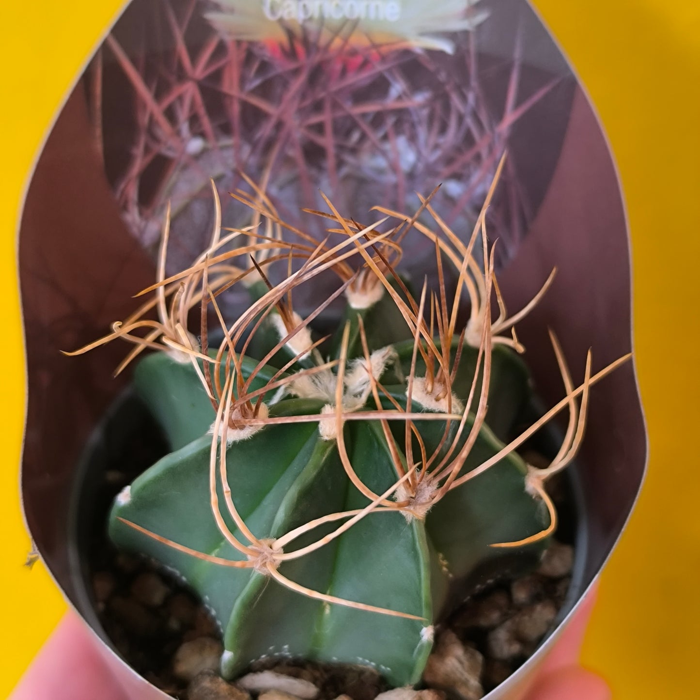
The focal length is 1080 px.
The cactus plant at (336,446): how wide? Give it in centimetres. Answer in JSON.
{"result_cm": 5.6}

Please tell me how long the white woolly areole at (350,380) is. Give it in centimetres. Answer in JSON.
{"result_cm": 1.2}

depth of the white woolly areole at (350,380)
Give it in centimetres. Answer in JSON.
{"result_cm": 12.3}

